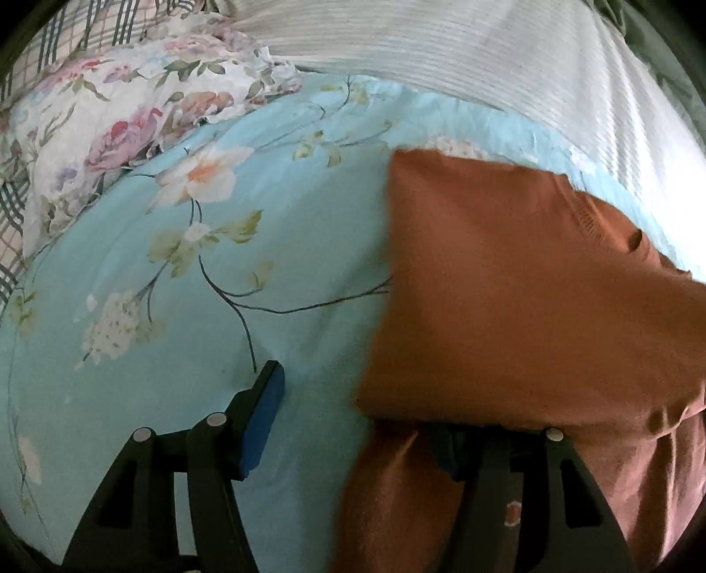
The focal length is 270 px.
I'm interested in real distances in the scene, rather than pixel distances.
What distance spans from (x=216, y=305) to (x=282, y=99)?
28.2 centimetres

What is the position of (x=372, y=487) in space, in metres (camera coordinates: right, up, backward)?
(0.010, -0.077, -0.089)

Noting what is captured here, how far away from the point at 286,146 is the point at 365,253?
0.142 m

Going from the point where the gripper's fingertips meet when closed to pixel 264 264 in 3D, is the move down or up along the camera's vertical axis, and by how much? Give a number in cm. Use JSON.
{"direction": "up", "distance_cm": 5.3}

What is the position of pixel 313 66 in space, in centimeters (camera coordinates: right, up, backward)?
(-5.4, 35.7, -31.0)

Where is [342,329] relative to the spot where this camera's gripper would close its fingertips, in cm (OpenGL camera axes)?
(-0.2, 1.8, -0.3)

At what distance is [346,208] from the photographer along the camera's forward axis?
0.179 metres

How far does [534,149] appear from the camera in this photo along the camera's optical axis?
245 mm

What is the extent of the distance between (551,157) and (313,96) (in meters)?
0.314

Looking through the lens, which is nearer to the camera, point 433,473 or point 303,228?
point 433,473

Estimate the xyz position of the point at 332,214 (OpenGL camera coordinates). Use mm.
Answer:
(-11, 54, -176)

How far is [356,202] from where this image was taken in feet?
0.600

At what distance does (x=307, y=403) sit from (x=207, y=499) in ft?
0.230

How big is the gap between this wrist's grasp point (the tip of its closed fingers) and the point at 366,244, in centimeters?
7.5

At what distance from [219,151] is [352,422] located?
256mm

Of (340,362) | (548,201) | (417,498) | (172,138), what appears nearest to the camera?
(417,498)

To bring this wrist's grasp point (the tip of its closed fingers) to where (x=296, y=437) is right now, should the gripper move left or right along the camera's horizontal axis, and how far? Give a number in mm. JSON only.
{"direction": "left", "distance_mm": 22}

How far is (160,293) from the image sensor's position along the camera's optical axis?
13.7 centimetres

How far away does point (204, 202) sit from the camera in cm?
18.2

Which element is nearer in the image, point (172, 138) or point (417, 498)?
point (417, 498)

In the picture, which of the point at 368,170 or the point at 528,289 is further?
the point at 368,170

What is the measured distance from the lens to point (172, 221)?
0.169 metres

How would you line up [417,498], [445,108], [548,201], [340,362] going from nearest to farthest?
[417,498] < [340,362] < [548,201] < [445,108]

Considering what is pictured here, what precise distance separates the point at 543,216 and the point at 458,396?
0.184 m

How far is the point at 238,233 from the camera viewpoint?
0.544ft

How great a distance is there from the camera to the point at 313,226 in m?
0.170

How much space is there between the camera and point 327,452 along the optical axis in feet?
0.332
